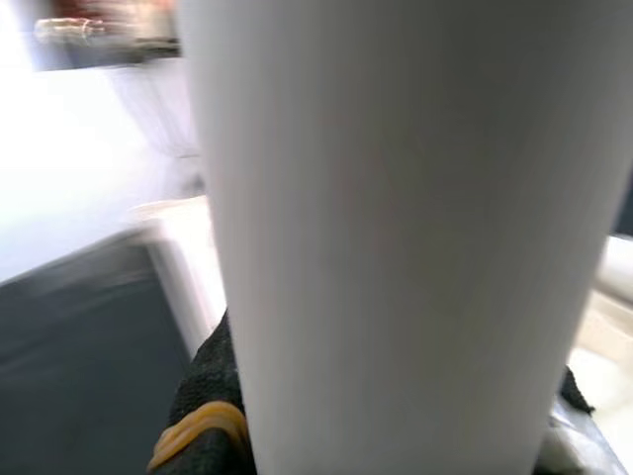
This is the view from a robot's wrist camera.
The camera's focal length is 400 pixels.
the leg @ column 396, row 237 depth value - 1.8 inches
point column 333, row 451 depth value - 2.4 inches
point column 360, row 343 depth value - 2.0 inches
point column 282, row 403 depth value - 2.4 inches
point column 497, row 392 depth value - 2.1 inches
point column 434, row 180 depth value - 1.7 inches
